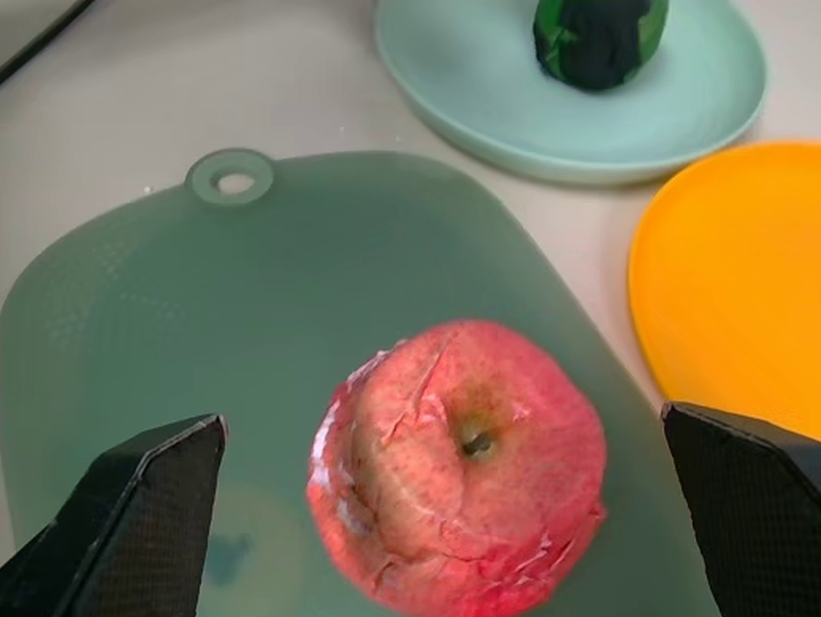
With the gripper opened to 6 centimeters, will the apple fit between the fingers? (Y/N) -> N
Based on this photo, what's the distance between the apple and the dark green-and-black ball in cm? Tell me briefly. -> Looks like 25.1 centimeters.
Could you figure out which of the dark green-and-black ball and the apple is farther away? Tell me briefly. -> The dark green-and-black ball, I'd say.
